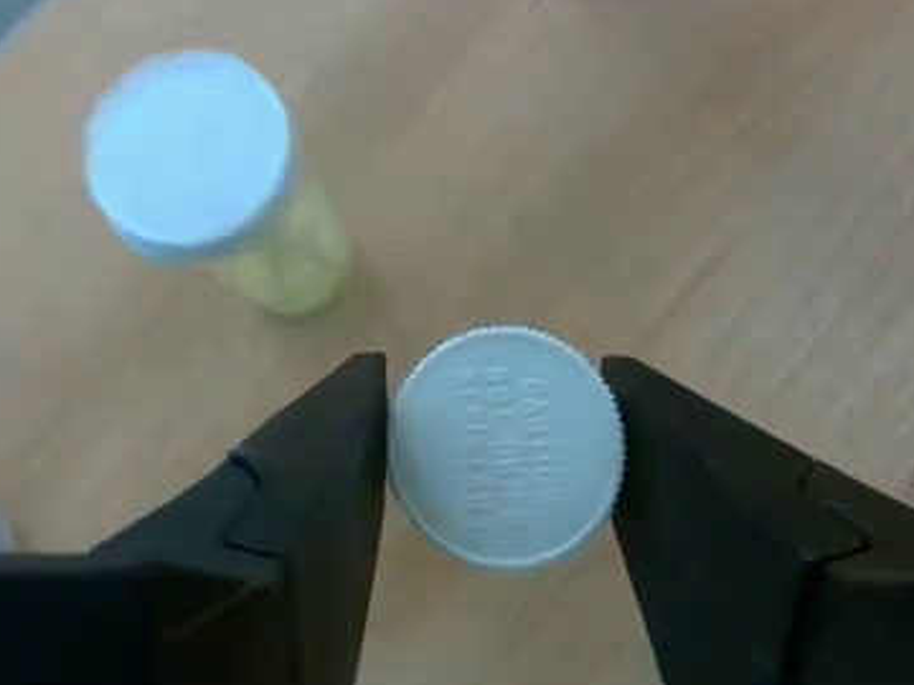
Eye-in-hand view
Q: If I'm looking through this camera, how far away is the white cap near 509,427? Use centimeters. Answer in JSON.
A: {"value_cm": 8.9}
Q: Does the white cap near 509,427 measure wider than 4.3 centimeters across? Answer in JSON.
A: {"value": false}
